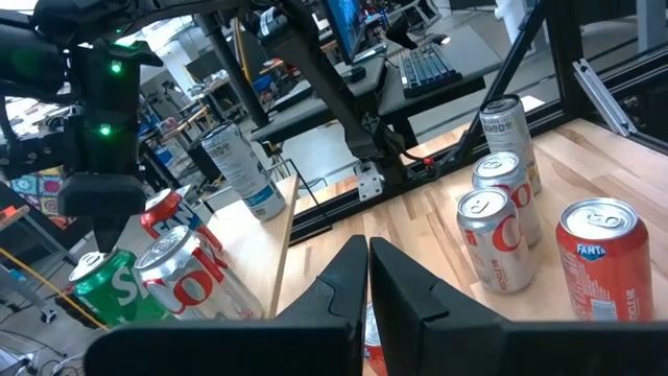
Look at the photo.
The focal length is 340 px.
depth of the spot at pixel column 174, row 99 ... 458 centimeters.
the spot at pixel column 571, row 132 z distance from camera ... 61 centimeters.
the spot at pixel column 400, row 214/the spot at pixel column 457, row 87 farther from lens ... The spot at pixel column 457, row 87.
the spot at pixel column 455, row 40 to the spot at pixel column 121, row 115 dist ... 119 centimeters.
distance between the spot at pixel column 457, row 87 and the spot at pixel column 571, row 132 ... 35 centimeters.
